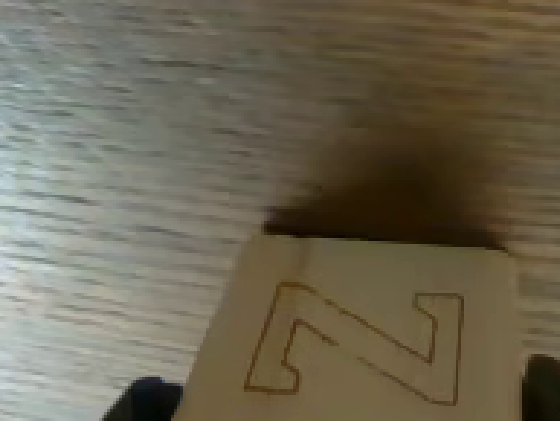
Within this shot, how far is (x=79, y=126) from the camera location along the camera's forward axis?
0.351 feet

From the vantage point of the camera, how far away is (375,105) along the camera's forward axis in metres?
0.10

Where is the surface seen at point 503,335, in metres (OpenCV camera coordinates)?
(0.021, 0.011, 0.088)

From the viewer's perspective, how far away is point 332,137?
3.91 inches

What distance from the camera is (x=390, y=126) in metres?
0.10

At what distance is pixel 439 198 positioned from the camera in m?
0.10

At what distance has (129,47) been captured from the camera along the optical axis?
0.10 meters

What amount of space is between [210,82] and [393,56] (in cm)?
2.0

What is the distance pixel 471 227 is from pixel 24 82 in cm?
5.2

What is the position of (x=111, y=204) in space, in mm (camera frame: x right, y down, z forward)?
(-19, -1, 112)

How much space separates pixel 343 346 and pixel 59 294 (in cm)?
4.7

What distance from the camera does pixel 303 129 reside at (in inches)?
3.92

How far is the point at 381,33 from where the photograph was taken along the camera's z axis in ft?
0.30

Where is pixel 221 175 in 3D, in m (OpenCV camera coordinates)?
(-0.006, -0.004, 0.105)

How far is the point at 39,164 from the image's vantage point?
0.365 ft

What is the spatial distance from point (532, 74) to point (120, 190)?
0.160 ft
